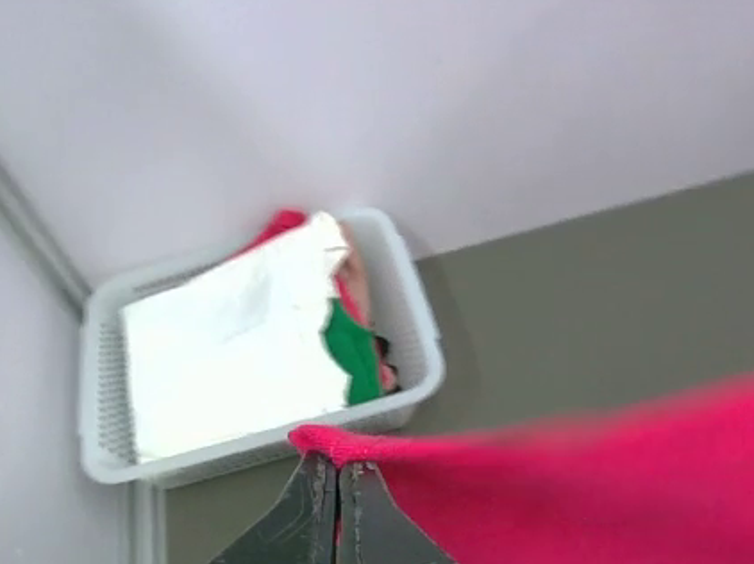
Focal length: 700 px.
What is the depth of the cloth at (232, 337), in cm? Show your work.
Physical size ≈ 22.3 cm
Edge pixels: (129, 366), (331, 311)
Apparent size = √((331 - 129)² + (366 - 311)²) = 209 px
Distance = focal length · physical size / apparent size = 700 · 22.3 / 209 = 74.7 cm
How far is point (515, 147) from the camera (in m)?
0.742
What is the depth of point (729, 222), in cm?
78.8
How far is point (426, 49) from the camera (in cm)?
63.8
